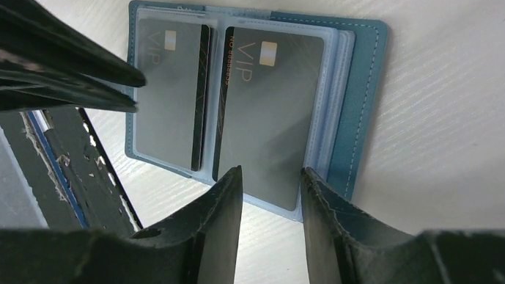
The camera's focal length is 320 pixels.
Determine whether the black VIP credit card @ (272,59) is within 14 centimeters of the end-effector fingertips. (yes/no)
yes
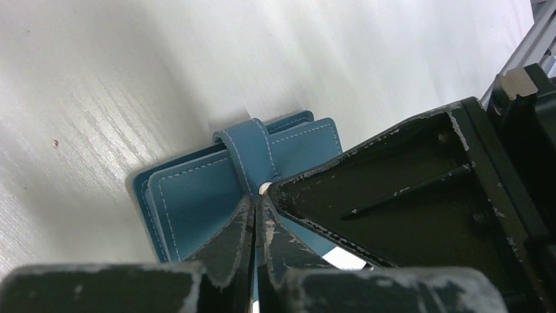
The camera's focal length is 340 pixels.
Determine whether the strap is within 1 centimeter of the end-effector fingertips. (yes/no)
no
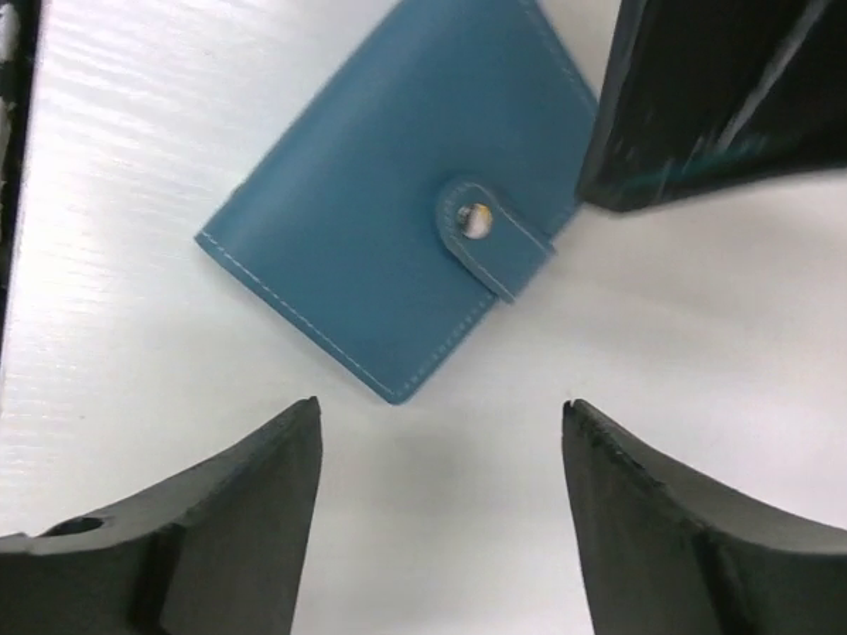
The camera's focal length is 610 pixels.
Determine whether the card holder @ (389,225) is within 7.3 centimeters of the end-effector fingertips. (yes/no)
yes
